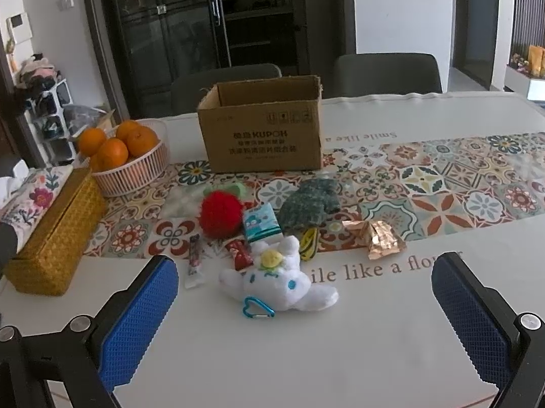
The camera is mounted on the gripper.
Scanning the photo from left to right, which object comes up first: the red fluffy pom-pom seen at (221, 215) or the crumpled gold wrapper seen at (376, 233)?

the red fluffy pom-pom

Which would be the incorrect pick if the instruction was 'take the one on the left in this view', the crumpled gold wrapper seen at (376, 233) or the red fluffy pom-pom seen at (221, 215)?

the crumpled gold wrapper

